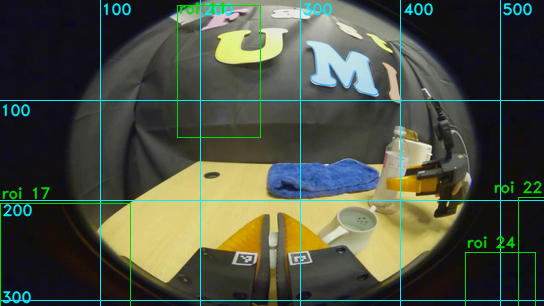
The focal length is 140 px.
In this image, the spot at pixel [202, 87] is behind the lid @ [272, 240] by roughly 0.371 metres.
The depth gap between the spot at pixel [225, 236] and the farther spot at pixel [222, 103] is 0.309 metres.
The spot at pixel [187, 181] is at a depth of 0.377 metres.
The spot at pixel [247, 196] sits 0.319 metres from the camera.
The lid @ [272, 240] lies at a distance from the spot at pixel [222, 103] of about 0.553 metres.
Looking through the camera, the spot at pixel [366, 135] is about 0.533 metres away.
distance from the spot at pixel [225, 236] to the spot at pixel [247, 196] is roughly 0.144 metres
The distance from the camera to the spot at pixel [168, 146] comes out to 0.533 metres.
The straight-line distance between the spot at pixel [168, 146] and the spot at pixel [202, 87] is 0.360 metres.
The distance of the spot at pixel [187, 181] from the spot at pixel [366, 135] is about 0.767 metres.
